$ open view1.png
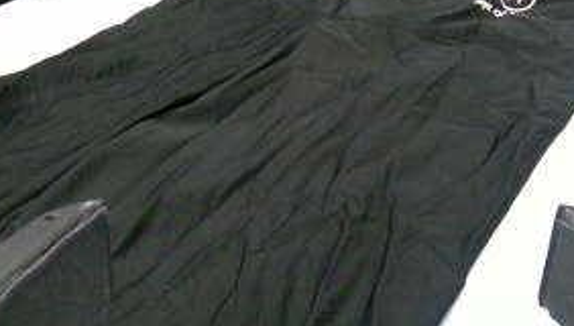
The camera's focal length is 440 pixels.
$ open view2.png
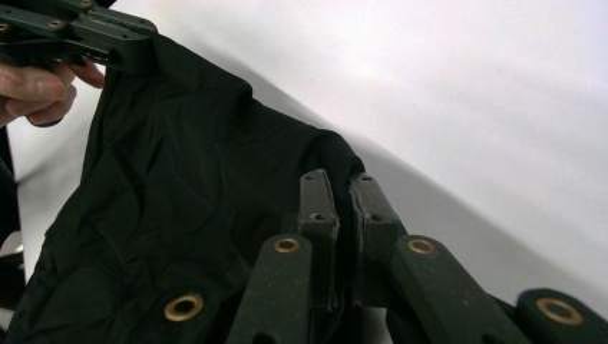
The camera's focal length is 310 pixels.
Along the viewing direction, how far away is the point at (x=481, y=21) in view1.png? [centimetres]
28.0
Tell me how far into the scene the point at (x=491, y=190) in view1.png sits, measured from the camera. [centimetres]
18.9
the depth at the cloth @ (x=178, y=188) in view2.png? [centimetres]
19.9
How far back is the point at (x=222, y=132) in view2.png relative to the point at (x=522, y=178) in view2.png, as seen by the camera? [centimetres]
6.4
